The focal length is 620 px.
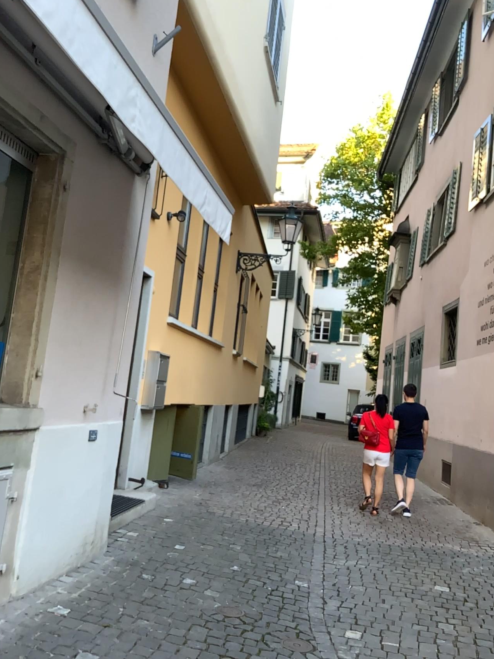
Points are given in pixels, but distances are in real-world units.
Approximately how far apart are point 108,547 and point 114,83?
3.52 m

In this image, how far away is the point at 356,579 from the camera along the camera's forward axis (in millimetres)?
4794

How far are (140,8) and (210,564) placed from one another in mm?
4120

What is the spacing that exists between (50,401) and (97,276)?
95cm

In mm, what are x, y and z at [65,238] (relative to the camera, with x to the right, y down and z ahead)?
(-1122, -562, 3845)

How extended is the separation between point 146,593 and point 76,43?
323cm

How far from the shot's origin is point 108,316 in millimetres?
4538

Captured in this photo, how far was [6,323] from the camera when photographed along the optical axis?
3845 millimetres

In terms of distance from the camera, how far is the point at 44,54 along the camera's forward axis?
10.9ft

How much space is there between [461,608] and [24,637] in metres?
2.93

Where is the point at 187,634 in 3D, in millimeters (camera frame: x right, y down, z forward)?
(-329, 1683, 3493)

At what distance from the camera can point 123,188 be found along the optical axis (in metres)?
4.60

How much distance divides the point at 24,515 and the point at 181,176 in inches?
83.2

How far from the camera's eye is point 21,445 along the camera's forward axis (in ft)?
11.6

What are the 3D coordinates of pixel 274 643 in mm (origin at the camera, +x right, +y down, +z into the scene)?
(157, 1768, 3562)

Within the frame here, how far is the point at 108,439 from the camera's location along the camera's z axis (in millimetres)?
4614

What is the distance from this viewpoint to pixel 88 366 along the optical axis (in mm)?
4331

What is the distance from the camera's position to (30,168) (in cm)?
381
